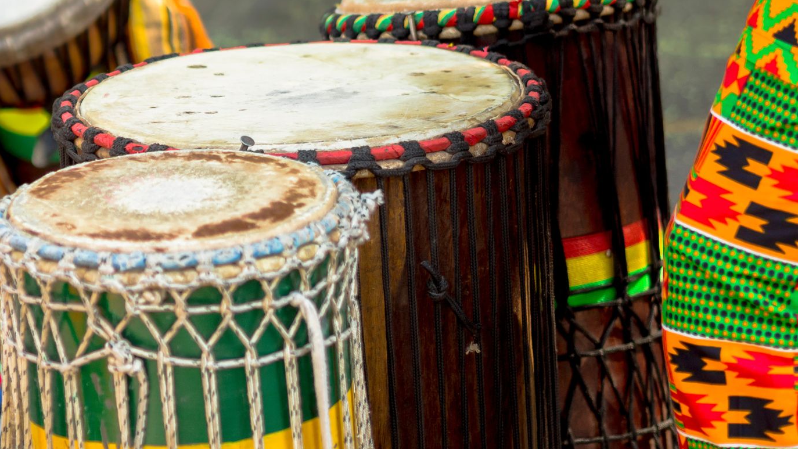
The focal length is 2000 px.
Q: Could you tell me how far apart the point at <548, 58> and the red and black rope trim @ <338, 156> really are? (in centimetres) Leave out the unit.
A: 38.7
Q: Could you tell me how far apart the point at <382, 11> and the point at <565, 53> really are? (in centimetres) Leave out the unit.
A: 16.8
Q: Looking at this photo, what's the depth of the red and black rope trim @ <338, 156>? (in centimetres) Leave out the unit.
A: 141.6
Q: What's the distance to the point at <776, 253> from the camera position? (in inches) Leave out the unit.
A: 52.1
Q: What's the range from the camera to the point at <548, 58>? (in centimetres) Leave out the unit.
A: 174.1
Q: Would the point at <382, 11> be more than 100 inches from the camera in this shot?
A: no
